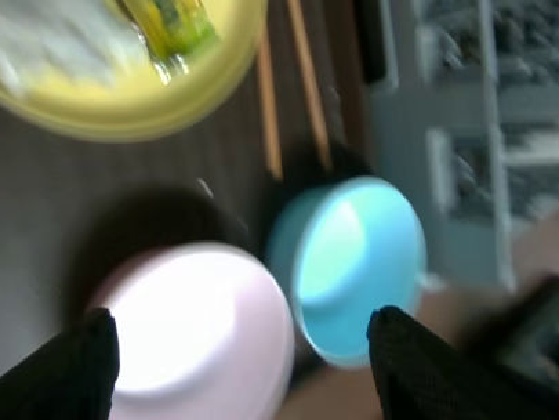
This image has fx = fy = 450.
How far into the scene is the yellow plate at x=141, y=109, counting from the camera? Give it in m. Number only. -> 0.251
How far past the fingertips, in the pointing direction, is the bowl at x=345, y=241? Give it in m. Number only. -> 0.213
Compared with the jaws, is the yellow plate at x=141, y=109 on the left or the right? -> left
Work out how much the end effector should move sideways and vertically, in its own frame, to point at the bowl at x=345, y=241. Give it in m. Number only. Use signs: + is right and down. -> 0.080, 0.125
